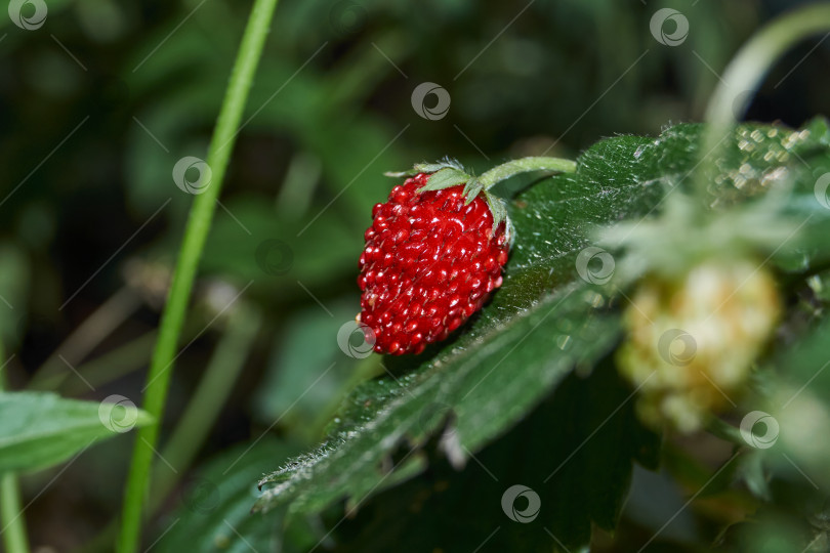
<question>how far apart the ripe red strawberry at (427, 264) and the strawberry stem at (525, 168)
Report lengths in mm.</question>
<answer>10 mm</answer>
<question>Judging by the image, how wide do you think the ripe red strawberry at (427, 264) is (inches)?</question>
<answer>0.4 in</answer>
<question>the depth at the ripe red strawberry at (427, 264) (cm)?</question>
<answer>9.6 cm</answer>
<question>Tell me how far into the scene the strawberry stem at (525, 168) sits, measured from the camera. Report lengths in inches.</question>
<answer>3.8 in</answer>
